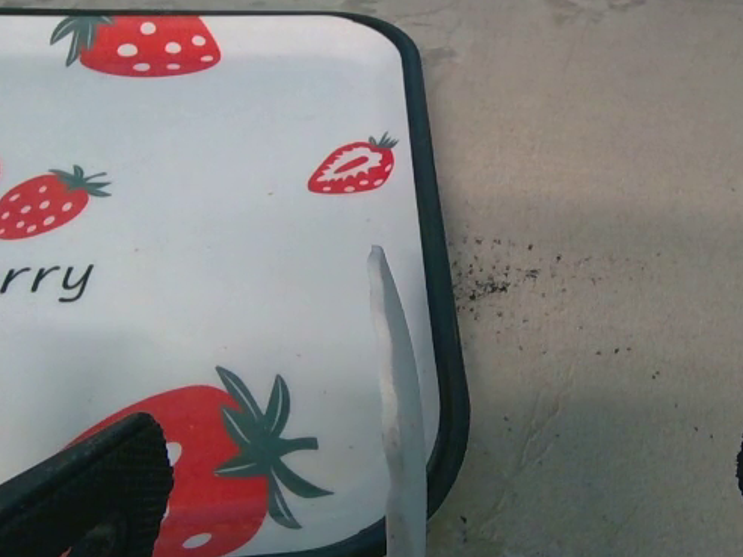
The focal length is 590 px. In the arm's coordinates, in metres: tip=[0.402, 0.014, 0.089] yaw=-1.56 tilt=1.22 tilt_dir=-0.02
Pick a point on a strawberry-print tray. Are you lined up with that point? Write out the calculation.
Strawberry-print tray: pixel (183, 180)
Spot straight below the gripper: (434, 531)
Error right in the picture ≈ -0.104 m
Error up in the picture ≈ 0.139 m
Picture right, in the arm's axes = (cos(yaw), sin(yaw)) = (cos(-1.56), sin(-1.56)) = (0.011, -1.000)
Picture up, in the arm's axes = (-sin(yaw), cos(yaw)) = (1.000, 0.011)
Move = error right × picture right + error up × picture up = -0.104 × (0.011, -1.000) + 0.139 × (1.000, 0.011) = (0.138, 0.106) m
Target = tip + move = (0.402, 0.014) + (0.138, 0.106) = (0.540, 0.120) m
Distance to move = √(0.138² + 0.106²) = 0.174 m
Lined up (within 0.02 m)? 0.174 ≥ 0.02, so no
